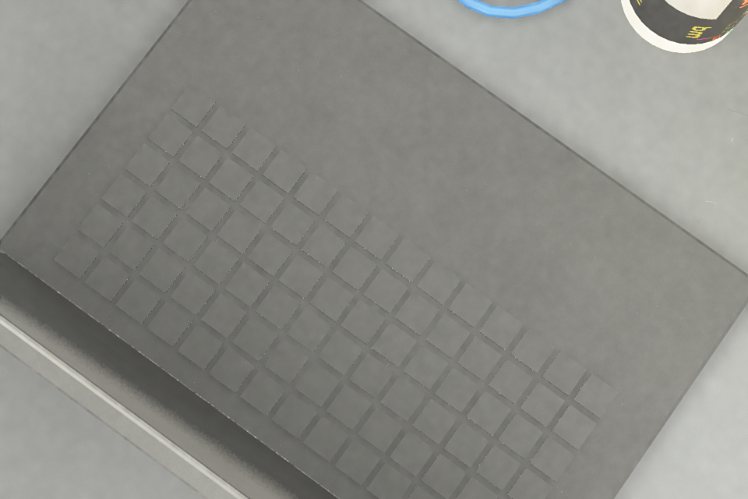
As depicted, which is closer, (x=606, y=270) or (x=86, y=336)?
(x=86, y=336)

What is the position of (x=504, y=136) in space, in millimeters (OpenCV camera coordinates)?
(66, -57, 760)

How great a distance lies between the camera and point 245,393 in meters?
0.733

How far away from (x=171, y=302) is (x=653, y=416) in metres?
0.244

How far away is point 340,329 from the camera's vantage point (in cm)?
74.1

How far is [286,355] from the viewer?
29.01 inches

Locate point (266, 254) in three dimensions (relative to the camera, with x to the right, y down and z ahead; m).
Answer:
(-0.053, 0.003, 0.744)

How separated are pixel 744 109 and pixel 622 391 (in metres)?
0.163

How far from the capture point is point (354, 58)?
76.3 centimetres

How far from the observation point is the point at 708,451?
0.750 m

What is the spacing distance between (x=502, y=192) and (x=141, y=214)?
0.591 feet

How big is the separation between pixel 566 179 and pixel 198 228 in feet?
0.610

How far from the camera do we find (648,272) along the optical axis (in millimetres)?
752

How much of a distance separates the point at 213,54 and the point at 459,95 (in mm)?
126

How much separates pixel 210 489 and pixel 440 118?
0.936 feet

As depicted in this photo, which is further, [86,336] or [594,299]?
[594,299]

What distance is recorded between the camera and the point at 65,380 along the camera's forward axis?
1.774 feet

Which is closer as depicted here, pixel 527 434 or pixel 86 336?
pixel 86 336

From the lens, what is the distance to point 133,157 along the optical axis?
75.0cm

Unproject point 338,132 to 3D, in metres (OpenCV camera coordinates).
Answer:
(-0.018, -0.059, 0.757)

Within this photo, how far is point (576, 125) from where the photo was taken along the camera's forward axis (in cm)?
77.5
